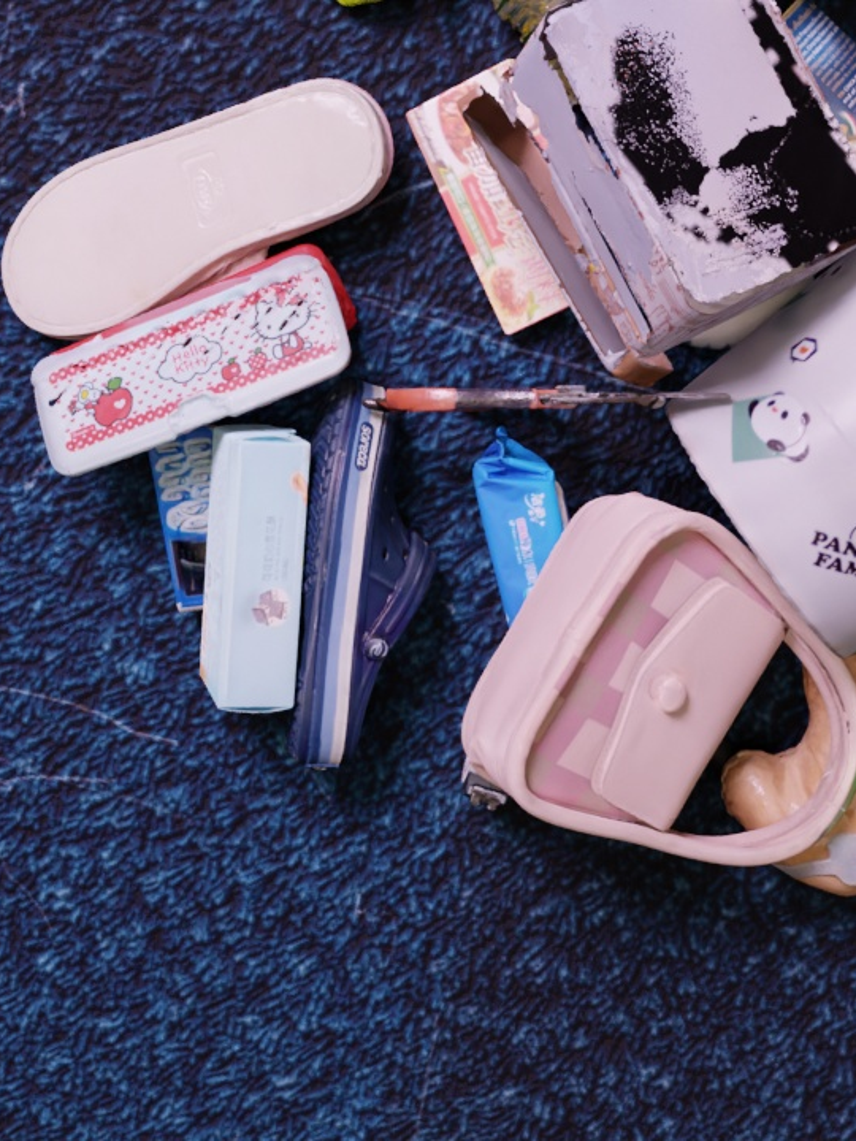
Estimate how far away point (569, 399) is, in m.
0.84
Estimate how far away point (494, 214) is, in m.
0.90
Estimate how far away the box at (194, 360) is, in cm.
90.6
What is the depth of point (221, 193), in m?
0.90
